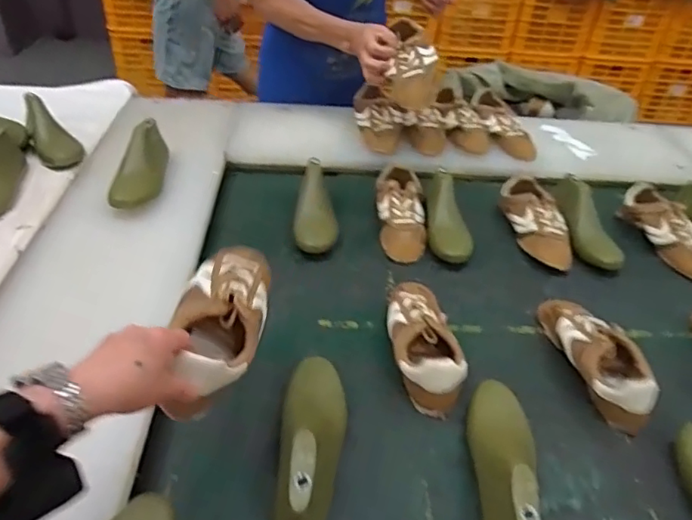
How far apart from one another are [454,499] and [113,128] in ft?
3.13

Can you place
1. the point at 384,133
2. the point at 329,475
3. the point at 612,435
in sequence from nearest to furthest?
the point at 329,475
the point at 612,435
the point at 384,133

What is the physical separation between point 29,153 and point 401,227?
708mm

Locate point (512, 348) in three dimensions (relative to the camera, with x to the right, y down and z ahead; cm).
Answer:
(23.8, 12.6, 78.0)

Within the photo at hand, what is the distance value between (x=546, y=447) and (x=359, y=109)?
806 millimetres

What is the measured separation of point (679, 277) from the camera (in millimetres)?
943

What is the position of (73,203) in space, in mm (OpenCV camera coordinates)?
(-451, -93, 905)

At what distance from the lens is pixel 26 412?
32.5 centimetres

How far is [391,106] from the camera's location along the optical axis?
3.851 feet

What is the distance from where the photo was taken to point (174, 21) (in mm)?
2134

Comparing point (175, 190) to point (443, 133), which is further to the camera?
point (443, 133)

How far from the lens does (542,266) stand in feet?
3.08

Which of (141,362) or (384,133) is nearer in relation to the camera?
(141,362)

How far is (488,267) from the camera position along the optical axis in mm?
918

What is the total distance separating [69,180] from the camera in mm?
954

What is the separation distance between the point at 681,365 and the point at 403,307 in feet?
1.40

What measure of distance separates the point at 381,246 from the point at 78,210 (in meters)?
0.50

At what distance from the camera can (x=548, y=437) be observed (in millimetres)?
660

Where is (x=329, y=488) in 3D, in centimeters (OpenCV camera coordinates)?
(-1.7, 24.0, 57.3)

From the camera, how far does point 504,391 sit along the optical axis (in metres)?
0.66

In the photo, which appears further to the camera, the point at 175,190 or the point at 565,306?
the point at 175,190

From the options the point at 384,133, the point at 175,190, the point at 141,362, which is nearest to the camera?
the point at 141,362

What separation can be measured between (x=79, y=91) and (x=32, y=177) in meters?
0.37
